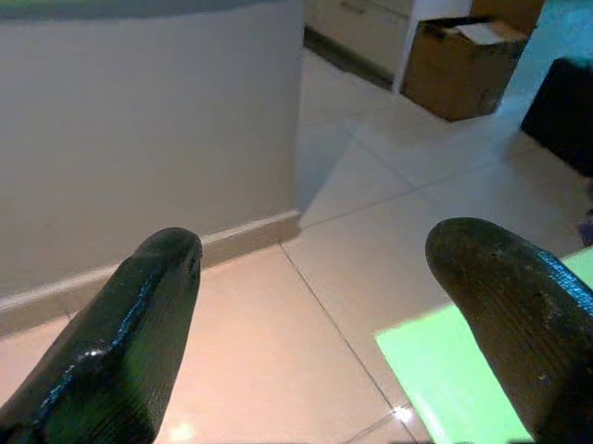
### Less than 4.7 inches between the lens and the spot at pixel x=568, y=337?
Yep.

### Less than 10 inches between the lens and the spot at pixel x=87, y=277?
Nope.

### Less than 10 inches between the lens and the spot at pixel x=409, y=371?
Yep.

